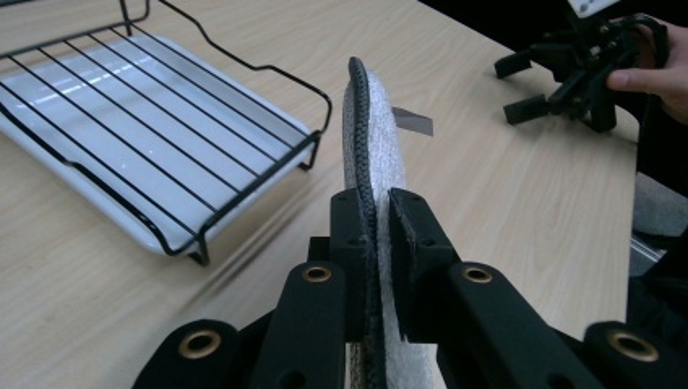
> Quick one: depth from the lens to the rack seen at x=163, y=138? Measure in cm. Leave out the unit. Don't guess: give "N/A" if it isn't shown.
24.8
